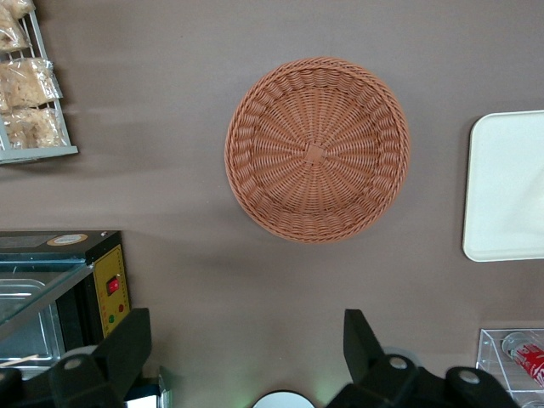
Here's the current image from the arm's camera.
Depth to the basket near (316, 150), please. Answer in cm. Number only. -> 56.3
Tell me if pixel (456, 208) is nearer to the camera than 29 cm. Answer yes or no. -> no
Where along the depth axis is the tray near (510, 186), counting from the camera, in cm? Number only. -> 57.9
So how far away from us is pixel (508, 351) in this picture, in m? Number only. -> 0.636
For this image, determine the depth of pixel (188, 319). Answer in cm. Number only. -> 66.4
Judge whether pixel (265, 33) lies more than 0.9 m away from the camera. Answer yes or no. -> no
